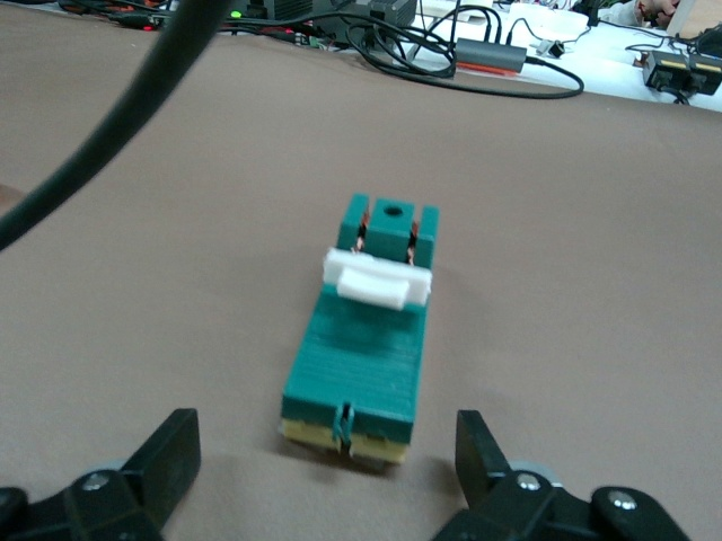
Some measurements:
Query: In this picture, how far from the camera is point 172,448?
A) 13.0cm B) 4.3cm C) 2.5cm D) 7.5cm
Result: A
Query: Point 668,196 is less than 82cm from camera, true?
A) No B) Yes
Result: B
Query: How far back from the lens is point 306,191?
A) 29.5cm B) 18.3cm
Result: A
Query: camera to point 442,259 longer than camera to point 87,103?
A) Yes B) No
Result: B
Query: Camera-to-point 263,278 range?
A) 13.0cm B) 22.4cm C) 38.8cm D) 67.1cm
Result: B
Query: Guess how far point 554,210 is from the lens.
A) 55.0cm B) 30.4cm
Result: B
